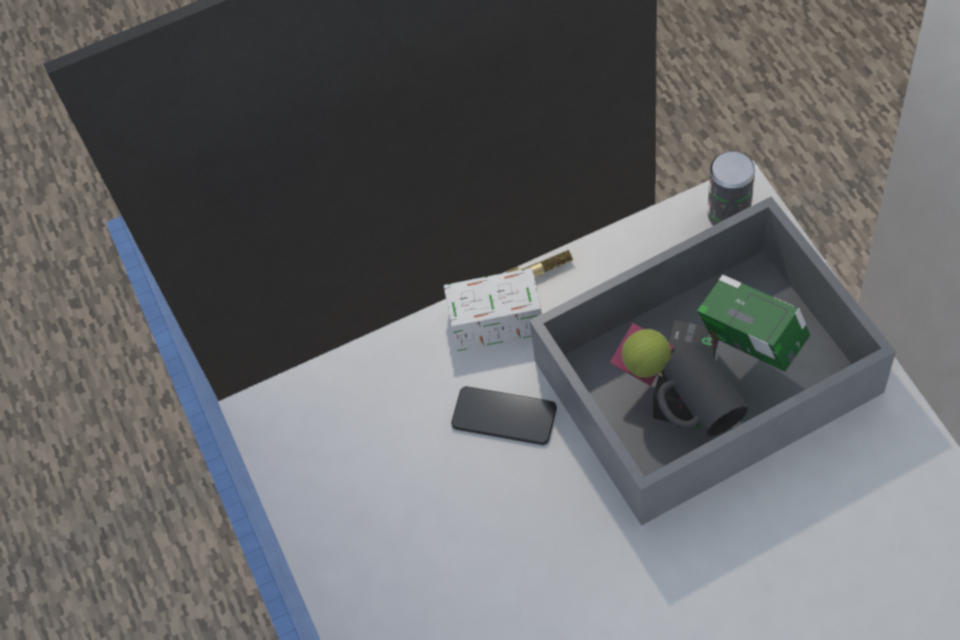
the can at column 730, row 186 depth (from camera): 2.24 meters
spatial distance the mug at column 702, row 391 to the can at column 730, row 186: 0.35 meters
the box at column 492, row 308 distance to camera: 2.22 meters
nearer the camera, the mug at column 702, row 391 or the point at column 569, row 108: The mug at column 702, row 391
